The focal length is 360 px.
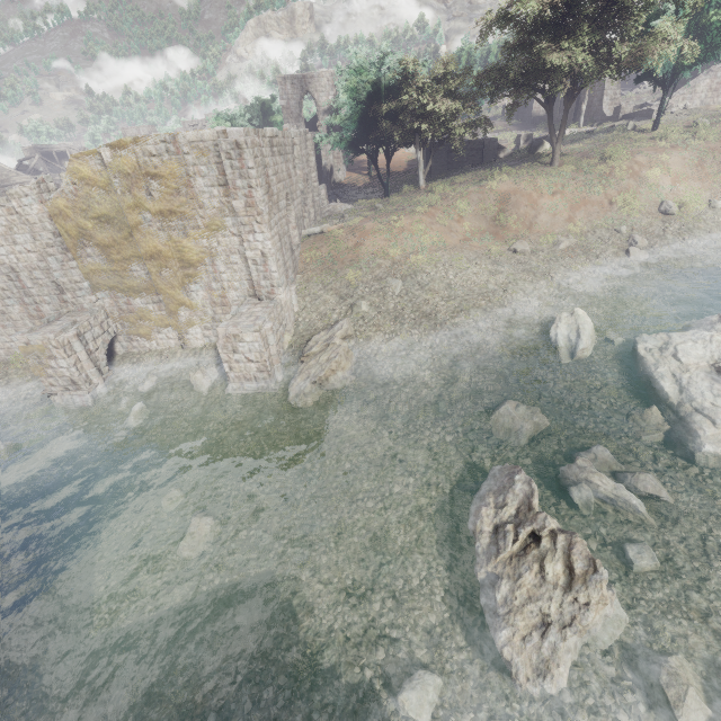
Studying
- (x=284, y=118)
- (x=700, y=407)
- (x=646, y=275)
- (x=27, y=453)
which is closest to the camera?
(x=700, y=407)

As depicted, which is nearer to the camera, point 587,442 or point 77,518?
point 587,442

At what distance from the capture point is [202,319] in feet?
61.4

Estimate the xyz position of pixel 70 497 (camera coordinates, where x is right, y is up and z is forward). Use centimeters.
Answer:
(-1096, -517, 1362)

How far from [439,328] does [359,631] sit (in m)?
12.7

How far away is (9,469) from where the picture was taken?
49.7 ft

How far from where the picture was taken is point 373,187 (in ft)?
127

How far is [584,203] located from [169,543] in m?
29.4

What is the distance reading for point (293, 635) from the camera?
343 inches

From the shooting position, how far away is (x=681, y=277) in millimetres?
19406

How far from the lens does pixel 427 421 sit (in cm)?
1353

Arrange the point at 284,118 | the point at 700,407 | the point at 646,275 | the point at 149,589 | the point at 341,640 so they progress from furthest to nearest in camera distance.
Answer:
1. the point at 284,118
2. the point at 646,275
3. the point at 700,407
4. the point at 149,589
5. the point at 341,640

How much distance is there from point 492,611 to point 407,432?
632 cm

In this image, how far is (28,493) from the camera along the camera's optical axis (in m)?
14.1

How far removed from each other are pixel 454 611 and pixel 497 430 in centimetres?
603

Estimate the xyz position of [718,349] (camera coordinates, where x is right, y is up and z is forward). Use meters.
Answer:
(13.06, 0.39, 13.16)

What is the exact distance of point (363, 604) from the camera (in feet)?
29.5

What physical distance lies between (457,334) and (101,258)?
56.9 ft

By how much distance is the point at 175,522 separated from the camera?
12055 millimetres

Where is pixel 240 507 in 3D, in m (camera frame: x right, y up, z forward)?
(-4.01, -4.91, 12.05)

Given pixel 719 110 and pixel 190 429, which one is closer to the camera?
pixel 190 429

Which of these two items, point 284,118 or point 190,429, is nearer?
point 190,429

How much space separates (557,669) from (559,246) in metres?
21.8
